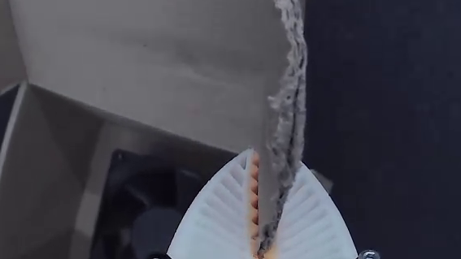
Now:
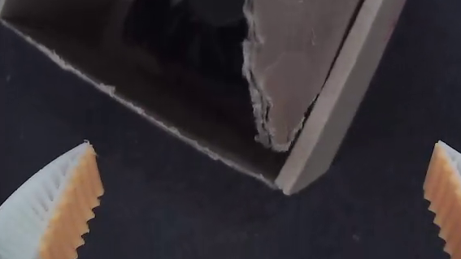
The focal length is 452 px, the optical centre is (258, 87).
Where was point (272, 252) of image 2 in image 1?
out of view
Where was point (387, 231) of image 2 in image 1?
out of view
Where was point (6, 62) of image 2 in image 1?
out of view
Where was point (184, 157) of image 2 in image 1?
out of view
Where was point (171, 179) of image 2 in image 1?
out of view
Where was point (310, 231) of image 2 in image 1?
out of view
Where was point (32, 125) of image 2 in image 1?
out of view
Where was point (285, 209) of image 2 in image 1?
out of view
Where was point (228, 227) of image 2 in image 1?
out of view
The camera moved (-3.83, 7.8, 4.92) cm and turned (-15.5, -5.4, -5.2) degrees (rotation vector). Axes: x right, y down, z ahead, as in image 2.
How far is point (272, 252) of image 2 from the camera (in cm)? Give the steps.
In image 1: out of view, so can't triangulate
Depth by eye ≈ 23.3 cm
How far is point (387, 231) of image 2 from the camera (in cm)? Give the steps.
In image 1: out of view, so can't triangulate
Depth by eye ≈ 21.6 cm
